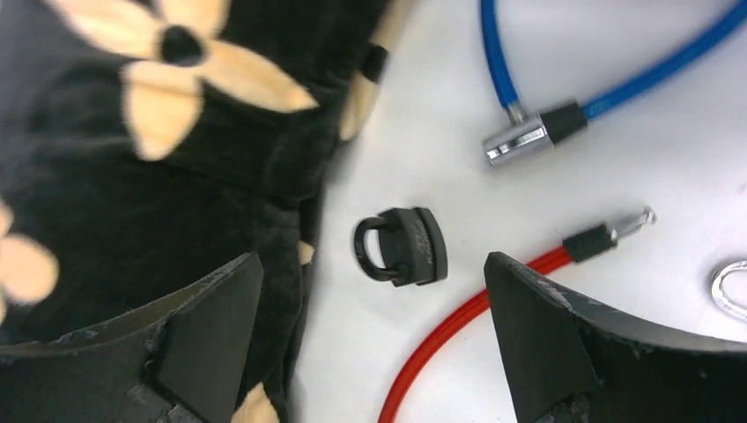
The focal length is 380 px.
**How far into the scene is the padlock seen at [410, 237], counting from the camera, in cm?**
roughly 25.6 centimeters

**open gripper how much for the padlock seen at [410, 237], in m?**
roughly 0.051 meters

